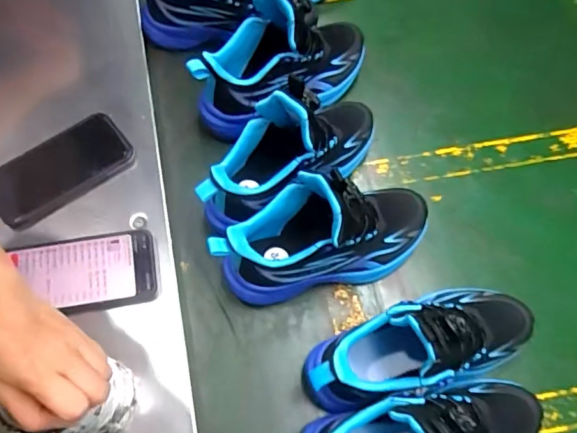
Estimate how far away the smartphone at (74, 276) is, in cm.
52.4
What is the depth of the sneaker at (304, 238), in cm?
49.7
